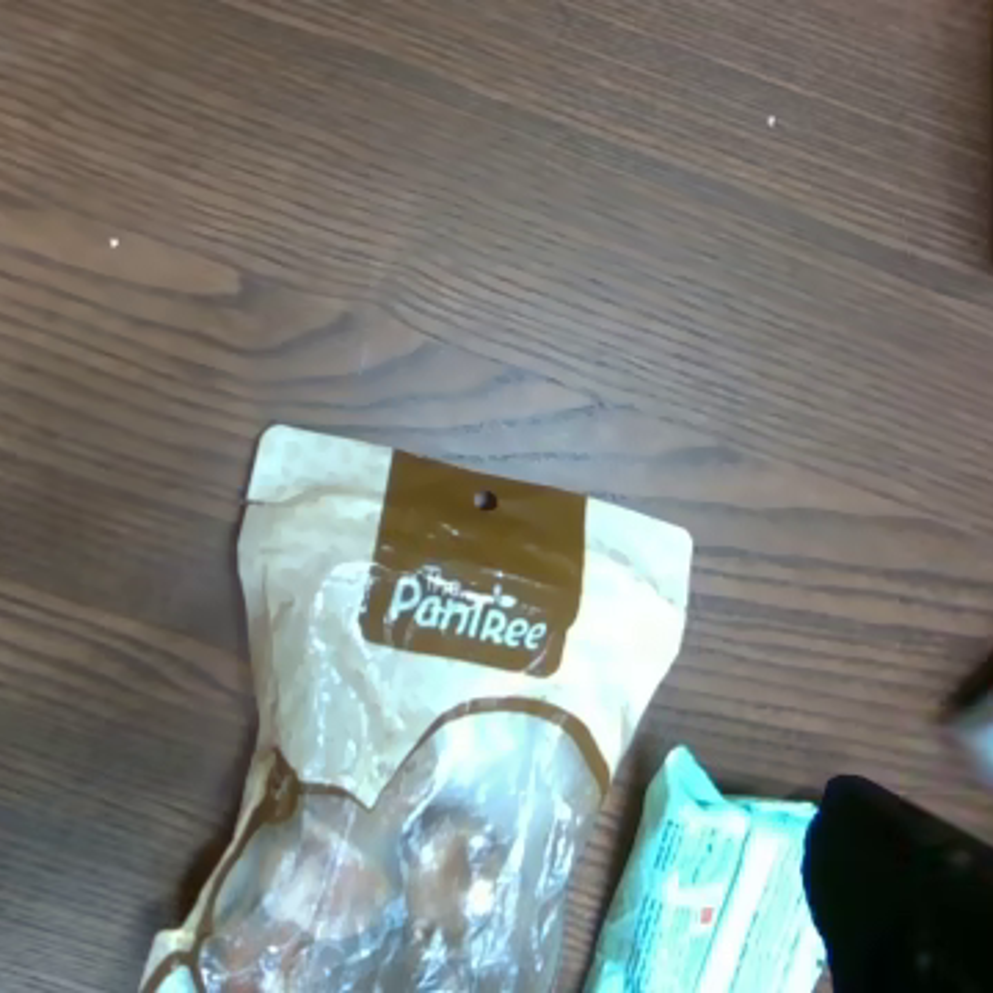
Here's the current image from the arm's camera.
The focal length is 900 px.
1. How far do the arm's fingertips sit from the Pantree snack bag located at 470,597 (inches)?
7.5 inches.
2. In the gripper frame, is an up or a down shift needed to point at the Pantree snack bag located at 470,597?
Down.
